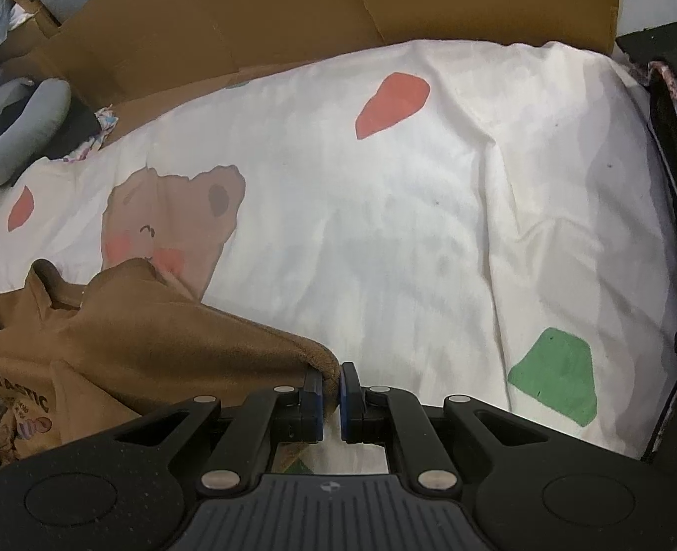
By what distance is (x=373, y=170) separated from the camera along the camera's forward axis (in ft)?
0.819

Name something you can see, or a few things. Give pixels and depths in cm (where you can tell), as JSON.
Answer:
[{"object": "bedsheet", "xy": [436, 226], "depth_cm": 21.4}, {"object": "brown T-shirt", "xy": [137, 341]}, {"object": "plump grey neck pillow", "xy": [13, 132]}]

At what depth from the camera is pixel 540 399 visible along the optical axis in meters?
0.153

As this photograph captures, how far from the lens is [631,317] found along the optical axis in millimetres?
149

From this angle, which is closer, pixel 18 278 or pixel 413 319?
pixel 413 319

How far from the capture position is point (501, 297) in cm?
18.1

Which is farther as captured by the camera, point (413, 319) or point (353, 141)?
point (353, 141)

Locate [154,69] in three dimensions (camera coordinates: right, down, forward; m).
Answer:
(-0.290, -0.329, 0.470)

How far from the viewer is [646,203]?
16.3 centimetres

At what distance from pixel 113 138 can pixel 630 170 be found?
675 millimetres

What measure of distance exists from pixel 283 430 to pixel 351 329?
11.9cm

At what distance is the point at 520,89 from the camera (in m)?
0.224

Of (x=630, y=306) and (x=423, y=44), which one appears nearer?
(x=630, y=306)

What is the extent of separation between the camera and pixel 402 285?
0.678 feet

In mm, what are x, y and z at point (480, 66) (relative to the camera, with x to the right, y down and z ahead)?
(114, -167, 248)

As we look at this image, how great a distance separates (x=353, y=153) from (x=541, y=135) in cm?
13.6

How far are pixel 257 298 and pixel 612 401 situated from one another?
0.715ft

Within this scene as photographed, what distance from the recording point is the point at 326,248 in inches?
9.31
